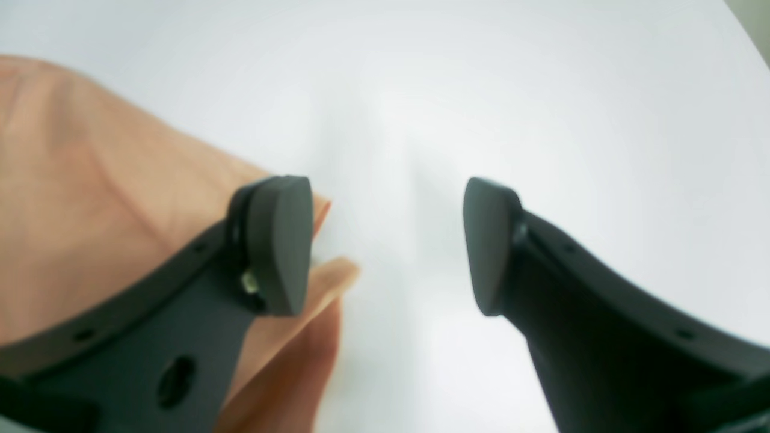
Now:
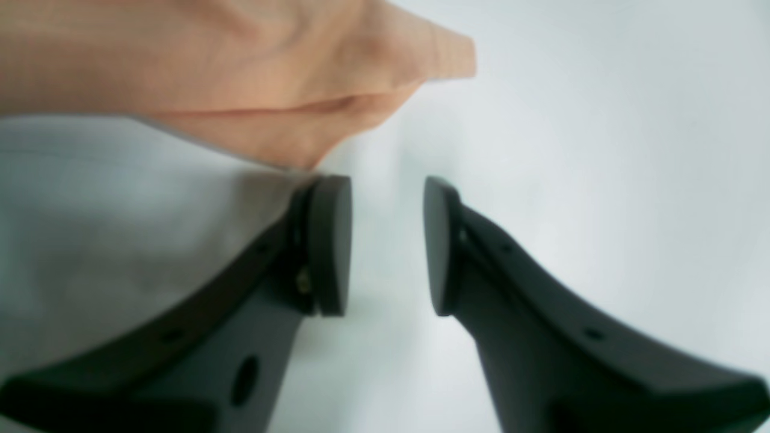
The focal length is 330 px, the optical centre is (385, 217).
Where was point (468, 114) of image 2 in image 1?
out of view
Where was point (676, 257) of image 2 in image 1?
out of view
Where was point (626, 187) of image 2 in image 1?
out of view
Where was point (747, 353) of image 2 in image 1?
out of view
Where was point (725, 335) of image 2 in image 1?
out of view
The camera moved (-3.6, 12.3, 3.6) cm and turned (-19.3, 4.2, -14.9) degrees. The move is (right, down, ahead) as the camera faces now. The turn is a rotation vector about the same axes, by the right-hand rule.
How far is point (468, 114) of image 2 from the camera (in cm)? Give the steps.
Same point in image 1: out of view, so can't triangulate
Estimated depth ≈ 17.9 cm
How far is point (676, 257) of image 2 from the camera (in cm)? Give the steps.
Same point in image 1: out of view, so can't triangulate
Estimated depth ≈ 21.4 cm
